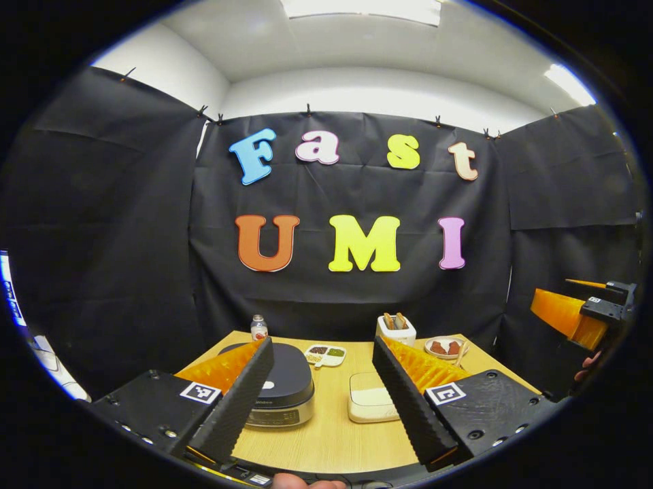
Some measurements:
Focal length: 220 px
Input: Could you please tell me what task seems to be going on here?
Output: Someone seems to be using hand-held grippers to do a food preparation or serving task at a table.
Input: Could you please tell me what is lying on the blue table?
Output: The table is actually a light wood colour rather than blue, and it holds a dark-lidded cooker, some containers and a plate of food.
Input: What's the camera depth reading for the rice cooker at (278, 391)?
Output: 30.2cm
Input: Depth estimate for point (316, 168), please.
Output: 96.4cm
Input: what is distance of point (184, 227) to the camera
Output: 88.2cm
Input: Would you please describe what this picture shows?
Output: This fisheye view shows a black gripper with orange fingers over a wooden table with a cooker, containers and food, in front of black curtains with colourful letters spelling "Fast UMI", while another similar gripper is visible at the right.
